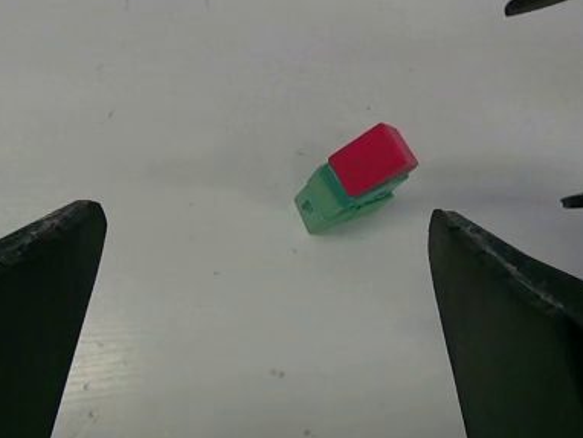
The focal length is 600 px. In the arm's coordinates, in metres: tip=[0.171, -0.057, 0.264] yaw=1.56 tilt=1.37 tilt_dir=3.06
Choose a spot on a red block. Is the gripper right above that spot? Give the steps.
Red block: at (380, 154)
Going straight down, the gripper lands at: (147, 362)
Error right in the picture ≈ 0.116 m
Error up in the picture ≈ 0.112 m
Picture right, in the arm's axes = (cos(yaw), sin(yaw)) = (cos(1.56), sin(1.56)) = (0.011, 1.000)
Picture up, in the arm's axes = (-sin(yaw), cos(yaw)) = (-1.000, 0.011)
Move = error right * picture right + error up * picture up = 0.116 * (0.011, 1.000) + 0.112 * (-1.000, 0.011) = (-0.111, 0.117) m
Goal = tip + move = (0.171, -0.057) + (-0.111, 0.117) = (0.060, 0.060) m
Length of the move = sqrt((-0.111)^2 + 0.117^2) = 0.161 m
Lined up (within 0.02 m)? 0.161 >= 0.02, so no
